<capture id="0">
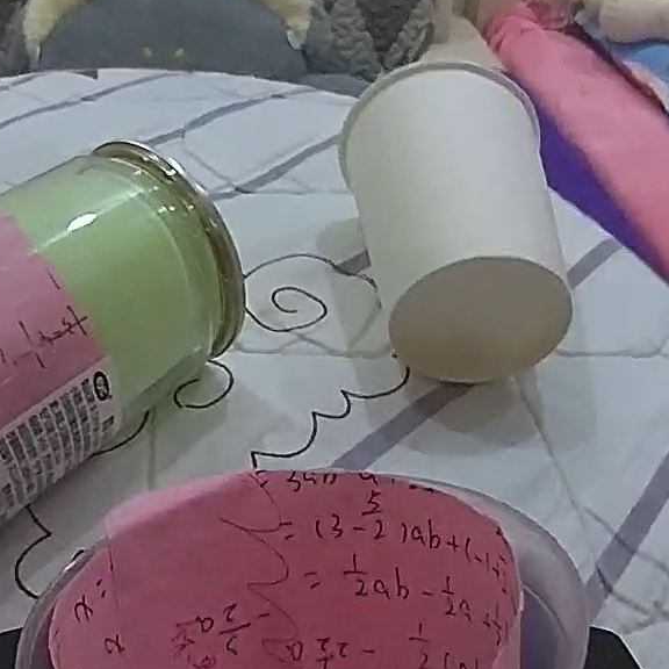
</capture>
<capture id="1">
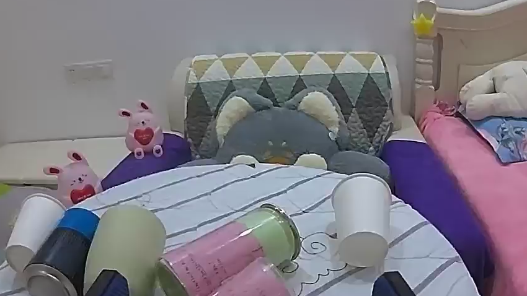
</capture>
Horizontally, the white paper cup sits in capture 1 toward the right.
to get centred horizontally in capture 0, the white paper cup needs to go left.
